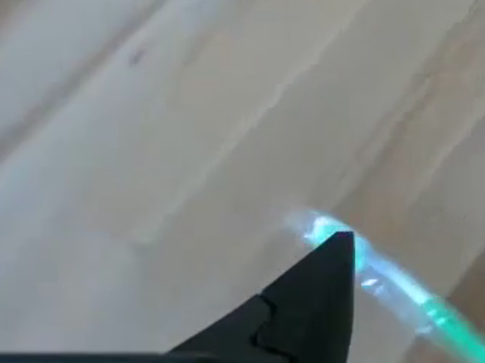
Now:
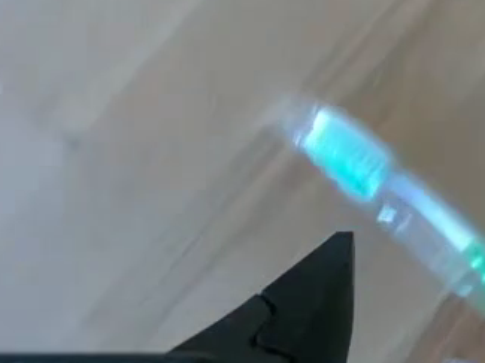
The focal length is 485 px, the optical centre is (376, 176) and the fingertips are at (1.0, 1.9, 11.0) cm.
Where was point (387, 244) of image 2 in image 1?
[369, 303]
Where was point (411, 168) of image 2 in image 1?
[383, 252]
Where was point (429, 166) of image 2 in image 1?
[395, 251]
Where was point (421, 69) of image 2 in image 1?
[385, 186]
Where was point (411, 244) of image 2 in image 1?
[385, 302]
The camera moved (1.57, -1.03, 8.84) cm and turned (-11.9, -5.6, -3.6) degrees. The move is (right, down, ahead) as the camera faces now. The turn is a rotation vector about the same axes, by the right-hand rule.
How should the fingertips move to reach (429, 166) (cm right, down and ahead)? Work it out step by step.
In image 1: (395, 251)
Lens distortion: small, but the shift is too small to rely on once the turn is undone
Estimated depth ≈ 18.4 cm
Right of the camera = (x − centre x) × depth / focal length = (429 − 376) × 18.4 / 485 = 2.0 cm
Down from the camera = (y − centre y) × depth / focal length = (166 − 176) × 18.4 / 485 = -0.4 cm
From the fingertips = (right, down, depth) − fingertips = (2.0, -0.4, 18.4) − (1.0, 1.9, 11.0) = (1.0, -2.3, 7.4) cm
Is that point where the fingertips would close? no
